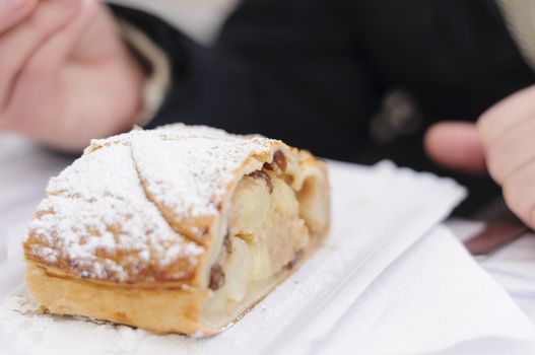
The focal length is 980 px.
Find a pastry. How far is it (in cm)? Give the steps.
Location: (174, 227)
Endpoints: (27, 261), (326, 194)
Apparent size = √((326 − 27)² + (261 − 194)²) = 306 px
Real size ≈ 11.5 cm
Depth = focal length × real size / apparent size = 980 × 11.5 / 306 = 36.8 cm
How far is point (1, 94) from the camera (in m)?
0.471
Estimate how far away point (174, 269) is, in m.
0.347
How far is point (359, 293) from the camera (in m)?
0.377
